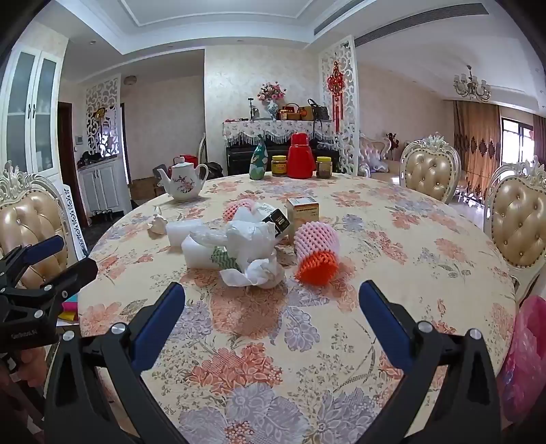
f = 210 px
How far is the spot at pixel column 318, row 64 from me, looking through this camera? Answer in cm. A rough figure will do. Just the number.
264

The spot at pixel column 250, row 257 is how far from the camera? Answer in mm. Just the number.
291

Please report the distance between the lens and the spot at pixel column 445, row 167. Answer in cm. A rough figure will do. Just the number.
99

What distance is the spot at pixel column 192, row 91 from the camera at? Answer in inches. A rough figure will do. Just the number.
130

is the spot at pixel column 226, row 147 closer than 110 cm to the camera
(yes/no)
no

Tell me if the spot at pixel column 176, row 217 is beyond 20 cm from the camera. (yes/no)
yes

